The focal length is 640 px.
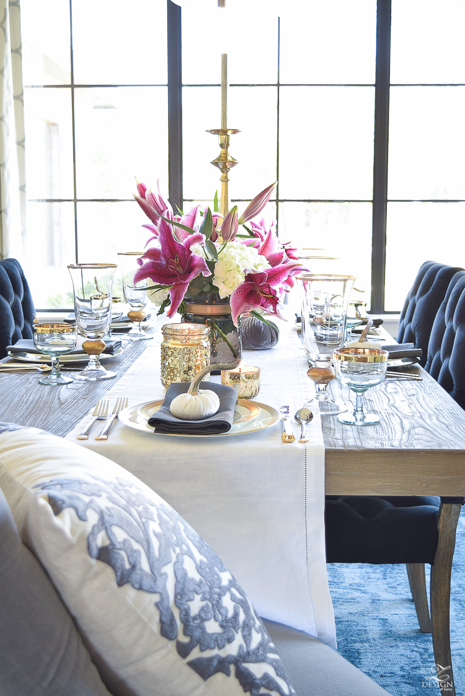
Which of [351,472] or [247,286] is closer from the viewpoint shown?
[351,472]

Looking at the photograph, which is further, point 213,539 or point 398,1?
point 398,1

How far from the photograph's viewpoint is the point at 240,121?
3.84 m

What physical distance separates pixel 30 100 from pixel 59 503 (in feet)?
12.2

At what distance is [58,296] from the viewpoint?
4035 mm

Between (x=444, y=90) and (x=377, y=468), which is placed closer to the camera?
(x=377, y=468)

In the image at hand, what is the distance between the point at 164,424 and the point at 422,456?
40cm

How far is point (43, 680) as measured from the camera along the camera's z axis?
0.45 meters

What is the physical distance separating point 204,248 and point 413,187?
290cm

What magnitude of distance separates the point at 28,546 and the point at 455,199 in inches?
150

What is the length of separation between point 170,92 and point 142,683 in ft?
12.2

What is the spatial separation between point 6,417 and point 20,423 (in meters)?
0.05

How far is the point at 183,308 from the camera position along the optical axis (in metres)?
1.43

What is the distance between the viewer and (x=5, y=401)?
1254 millimetres

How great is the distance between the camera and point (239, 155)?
3889mm

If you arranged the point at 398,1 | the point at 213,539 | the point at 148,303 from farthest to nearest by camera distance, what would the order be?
the point at 398,1 > the point at 148,303 > the point at 213,539

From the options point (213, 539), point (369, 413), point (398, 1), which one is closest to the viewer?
point (213, 539)

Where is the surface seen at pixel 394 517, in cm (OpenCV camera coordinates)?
(32, 33, 125)

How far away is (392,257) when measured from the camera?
12.7 ft

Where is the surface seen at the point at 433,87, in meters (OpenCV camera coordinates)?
(1.18, -1.53, 3.74)

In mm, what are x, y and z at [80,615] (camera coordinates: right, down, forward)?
(-117, 207, 494)

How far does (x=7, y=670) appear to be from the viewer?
0.44 metres

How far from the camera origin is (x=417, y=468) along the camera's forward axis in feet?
3.18
